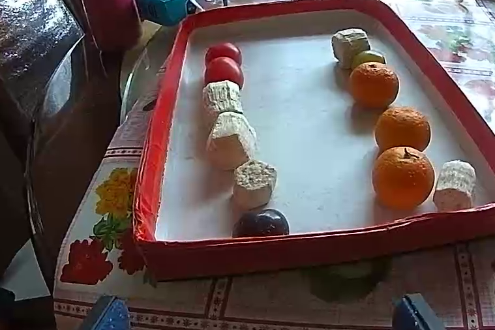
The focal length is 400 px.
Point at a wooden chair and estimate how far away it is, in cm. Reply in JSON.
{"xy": [19, 25], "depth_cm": 57.7}
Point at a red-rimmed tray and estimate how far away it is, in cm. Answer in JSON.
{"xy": [332, 250], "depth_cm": 18.1}
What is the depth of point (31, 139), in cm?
38.7
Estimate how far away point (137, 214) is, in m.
0.195
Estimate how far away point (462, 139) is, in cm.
24.2
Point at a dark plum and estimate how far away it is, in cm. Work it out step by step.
Location: (261, 222)
Edges: (236, 223), (288, 221)
Span in pixels = √((288 - 236)² + (223 - 221)²) = 52 px
Real span ≈ 2.5 cm
Depth = focal length · real span / span in pixels = 400 · 2.5 / 52 = 19.2 cm
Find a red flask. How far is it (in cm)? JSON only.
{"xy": [107, 2], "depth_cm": 45.9}
